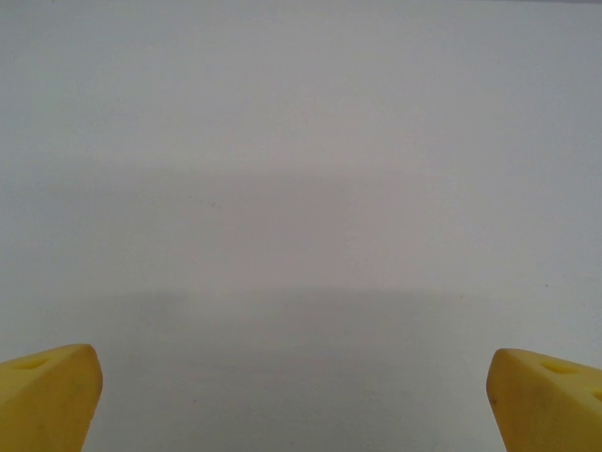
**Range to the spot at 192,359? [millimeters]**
160 millimeters.

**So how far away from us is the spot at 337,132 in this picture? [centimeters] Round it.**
26 centimeters.

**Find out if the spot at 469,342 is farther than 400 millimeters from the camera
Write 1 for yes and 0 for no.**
0

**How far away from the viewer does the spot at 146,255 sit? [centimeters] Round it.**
19 centimeters.

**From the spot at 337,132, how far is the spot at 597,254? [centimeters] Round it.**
16 centimeters.

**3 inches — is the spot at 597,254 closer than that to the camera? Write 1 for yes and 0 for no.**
0

